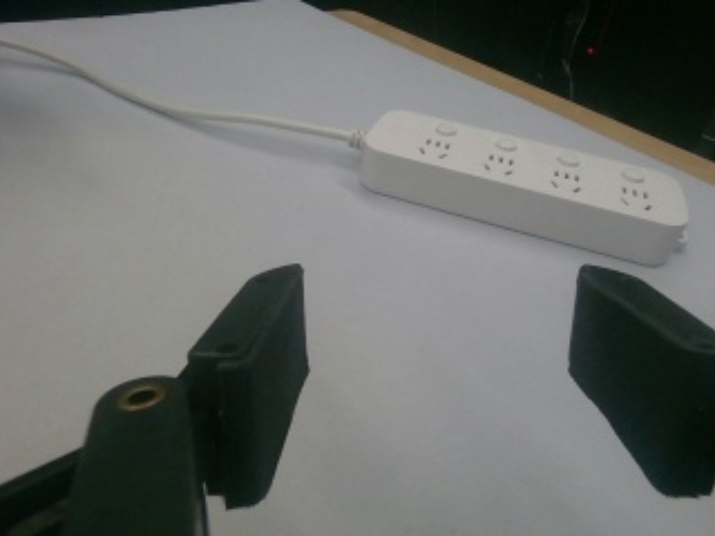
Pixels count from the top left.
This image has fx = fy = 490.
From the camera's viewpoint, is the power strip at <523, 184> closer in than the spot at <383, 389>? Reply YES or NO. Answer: NO
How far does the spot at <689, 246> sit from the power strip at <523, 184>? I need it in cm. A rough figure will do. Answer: About 12 centimeters apart.
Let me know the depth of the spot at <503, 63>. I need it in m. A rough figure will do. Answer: The spot at <503, 63> sits about 1.70 meters away.
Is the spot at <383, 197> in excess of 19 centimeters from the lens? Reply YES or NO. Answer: YES
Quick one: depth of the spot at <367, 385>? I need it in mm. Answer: About 209 millimeters.
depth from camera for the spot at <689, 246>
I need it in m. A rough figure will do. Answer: Close to 0.30 meters.
